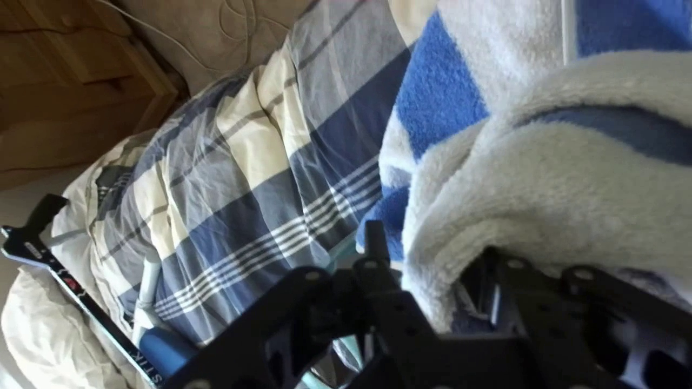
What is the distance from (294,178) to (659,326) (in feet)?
1.16

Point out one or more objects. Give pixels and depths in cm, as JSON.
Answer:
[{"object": "towel", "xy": [519, 189], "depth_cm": 11.9}, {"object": "black stick", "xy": [81, 297], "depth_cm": 78.0}]

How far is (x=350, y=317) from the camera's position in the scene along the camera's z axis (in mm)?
120

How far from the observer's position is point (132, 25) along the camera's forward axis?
4.724ft

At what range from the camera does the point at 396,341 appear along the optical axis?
8.5cm

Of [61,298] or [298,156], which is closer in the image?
[298,156]

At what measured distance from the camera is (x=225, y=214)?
1.659 ft

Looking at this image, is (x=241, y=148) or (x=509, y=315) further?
(x=241, y=148)

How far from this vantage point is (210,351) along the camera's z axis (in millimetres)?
88

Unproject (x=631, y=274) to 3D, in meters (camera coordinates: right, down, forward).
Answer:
(0.086, 0.023, 0.120)

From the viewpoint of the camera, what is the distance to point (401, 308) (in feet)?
0.32

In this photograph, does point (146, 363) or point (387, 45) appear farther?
point (146, 363)

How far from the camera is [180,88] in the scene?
1489 millimetres

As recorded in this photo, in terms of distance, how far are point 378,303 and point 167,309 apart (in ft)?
2.32

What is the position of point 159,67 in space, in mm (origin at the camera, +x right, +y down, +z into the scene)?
(-690, -475, 1457)

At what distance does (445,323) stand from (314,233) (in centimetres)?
30.3

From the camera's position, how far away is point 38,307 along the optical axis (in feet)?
2.95
